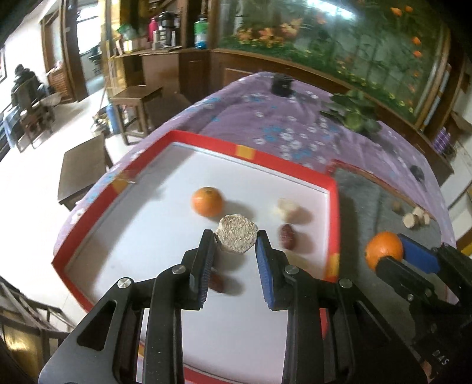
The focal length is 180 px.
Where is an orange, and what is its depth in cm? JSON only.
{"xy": [207, 200], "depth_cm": 18.0}
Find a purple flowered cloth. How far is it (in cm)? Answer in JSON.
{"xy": [243, 113], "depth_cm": 37.3}
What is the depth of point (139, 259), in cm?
15.5
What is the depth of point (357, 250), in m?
0.190
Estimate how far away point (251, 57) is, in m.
1.055
